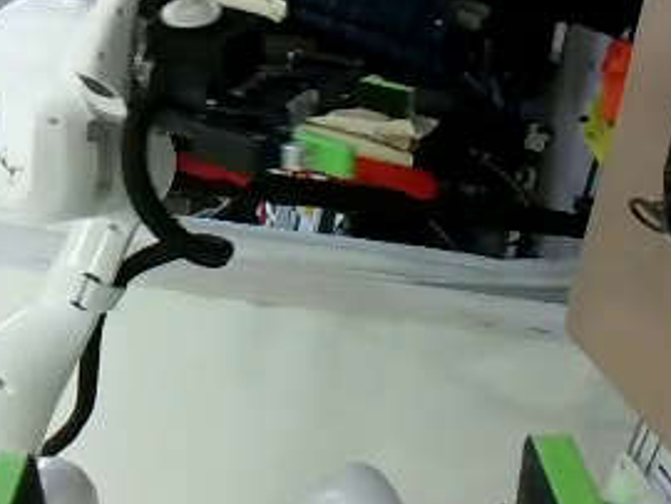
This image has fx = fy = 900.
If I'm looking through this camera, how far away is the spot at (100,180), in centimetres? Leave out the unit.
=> 66.5
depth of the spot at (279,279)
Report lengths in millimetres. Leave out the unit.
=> 1987
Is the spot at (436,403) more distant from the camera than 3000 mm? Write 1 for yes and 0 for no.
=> 0
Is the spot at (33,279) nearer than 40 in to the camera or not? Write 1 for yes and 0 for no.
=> 0
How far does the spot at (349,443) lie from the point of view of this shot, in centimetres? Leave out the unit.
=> 199.2
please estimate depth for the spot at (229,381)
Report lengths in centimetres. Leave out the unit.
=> 189.5
